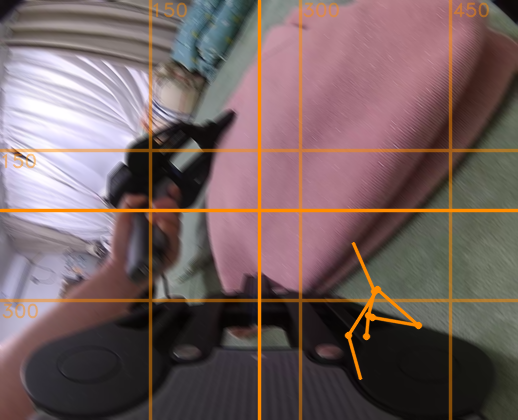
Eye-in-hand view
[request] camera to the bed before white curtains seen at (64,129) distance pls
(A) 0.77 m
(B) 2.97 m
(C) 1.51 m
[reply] C
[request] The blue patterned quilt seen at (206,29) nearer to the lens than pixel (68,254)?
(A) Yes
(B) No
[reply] A
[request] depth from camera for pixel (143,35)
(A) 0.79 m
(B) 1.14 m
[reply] B
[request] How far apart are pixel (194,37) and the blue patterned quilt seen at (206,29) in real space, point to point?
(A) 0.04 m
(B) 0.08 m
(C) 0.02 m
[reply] B
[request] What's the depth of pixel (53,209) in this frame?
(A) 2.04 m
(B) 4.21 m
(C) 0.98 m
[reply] A
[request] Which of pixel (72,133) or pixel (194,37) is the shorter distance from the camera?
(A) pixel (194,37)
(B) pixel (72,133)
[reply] A
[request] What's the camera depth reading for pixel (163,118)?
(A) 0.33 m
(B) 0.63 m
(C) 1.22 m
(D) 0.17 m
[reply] C
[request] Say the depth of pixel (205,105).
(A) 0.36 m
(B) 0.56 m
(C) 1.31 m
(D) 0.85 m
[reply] D
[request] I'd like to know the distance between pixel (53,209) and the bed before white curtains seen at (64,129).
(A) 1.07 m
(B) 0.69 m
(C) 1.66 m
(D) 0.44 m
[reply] A
